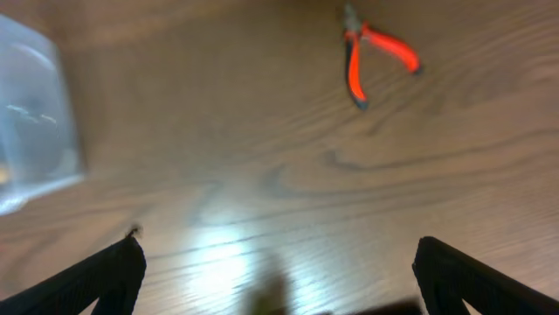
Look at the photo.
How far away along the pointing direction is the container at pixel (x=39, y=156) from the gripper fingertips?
216 millimeters
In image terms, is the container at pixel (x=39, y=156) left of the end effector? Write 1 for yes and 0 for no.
1
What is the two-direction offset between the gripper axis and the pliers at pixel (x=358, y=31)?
right by 86 millimeters, up by 68 millimeters
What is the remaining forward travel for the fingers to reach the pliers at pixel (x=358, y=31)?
261 millimeters
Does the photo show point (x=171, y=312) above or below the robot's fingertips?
below
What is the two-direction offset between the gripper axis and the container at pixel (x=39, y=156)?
left by 271 millimeters, down by 61 millimeters
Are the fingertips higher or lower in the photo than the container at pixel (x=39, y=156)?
lower
